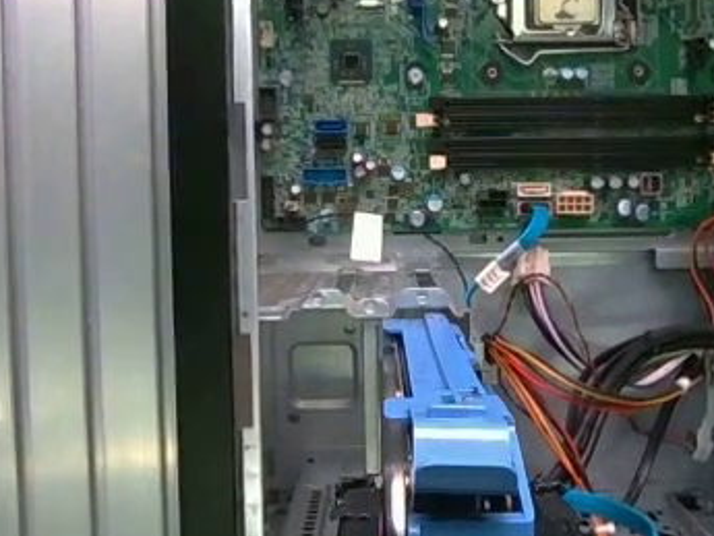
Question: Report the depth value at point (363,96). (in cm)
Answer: about 41.0 centimeters

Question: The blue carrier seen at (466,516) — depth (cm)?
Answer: about 13.4 centimeters

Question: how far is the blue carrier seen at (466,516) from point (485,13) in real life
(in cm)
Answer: about 32.2 centimeters

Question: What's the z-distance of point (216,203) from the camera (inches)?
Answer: about 10.4 inches

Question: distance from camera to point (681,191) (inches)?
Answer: about 16.2 inches

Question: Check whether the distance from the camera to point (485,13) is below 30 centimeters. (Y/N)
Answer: N

